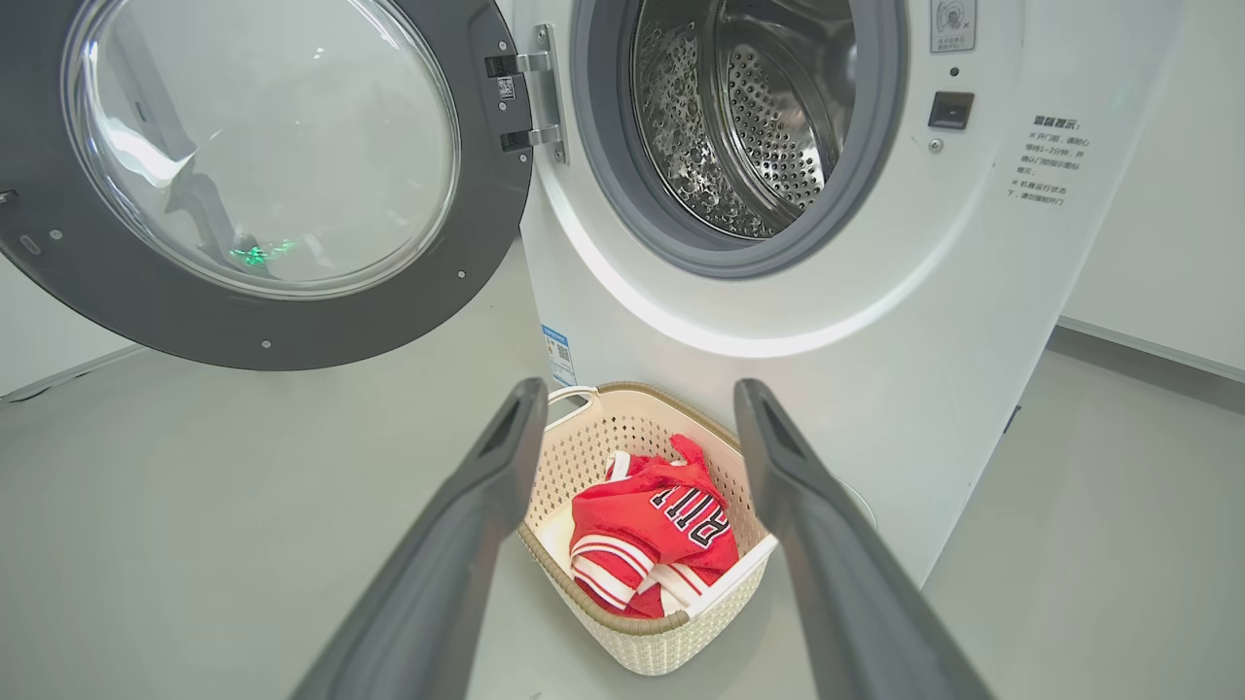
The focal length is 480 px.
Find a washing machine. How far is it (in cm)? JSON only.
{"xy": [356, 176], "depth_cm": 44.6}
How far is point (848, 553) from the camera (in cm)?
6.8
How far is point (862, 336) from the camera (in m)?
0.389
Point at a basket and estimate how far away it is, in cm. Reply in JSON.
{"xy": [628, 419], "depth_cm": 61.9}
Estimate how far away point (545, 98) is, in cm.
52.4
